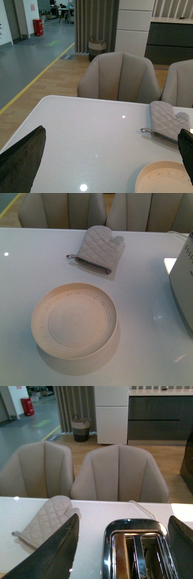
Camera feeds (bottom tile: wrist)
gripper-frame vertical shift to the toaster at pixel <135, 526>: 0.21 m down
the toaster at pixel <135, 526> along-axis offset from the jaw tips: 0.20 m
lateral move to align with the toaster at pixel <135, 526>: 0.05 m to the right
